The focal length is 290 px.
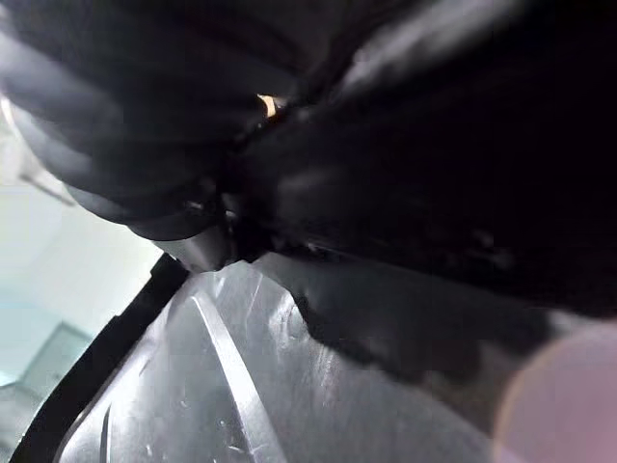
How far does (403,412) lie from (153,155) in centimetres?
7.9

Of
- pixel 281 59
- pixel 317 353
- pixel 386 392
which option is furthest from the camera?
pixel 317 353

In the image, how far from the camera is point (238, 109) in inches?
2.40

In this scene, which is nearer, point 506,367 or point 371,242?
point 506,367

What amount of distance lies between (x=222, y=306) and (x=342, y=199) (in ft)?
0.313

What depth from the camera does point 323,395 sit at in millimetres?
82

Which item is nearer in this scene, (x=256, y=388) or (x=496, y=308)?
(x=496, y=308)

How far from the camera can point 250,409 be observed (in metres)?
0.099

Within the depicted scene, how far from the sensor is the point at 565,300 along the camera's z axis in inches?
1.91

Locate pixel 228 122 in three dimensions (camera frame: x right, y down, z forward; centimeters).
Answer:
(-1.6, -2.6, 6.2)

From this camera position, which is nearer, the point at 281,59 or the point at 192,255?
the point at 281,59

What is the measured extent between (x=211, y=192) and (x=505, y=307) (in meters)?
0.076

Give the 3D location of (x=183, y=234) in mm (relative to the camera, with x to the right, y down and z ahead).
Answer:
(-33, -2, 82)

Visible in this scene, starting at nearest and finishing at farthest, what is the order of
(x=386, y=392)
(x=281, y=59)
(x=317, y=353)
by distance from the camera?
(x=281, y=59) < (x=386, y=392) < (x=317, y=353)

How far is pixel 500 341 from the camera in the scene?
6.0 cm

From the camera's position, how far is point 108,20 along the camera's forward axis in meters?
0.037

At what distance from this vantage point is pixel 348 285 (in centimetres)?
9.4

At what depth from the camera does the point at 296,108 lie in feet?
0.201

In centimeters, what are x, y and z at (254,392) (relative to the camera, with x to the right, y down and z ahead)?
(-1.7, 5.3, 10.2)

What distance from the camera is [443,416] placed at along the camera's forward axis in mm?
61

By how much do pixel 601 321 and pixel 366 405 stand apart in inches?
1.95

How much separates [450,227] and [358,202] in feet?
0.077
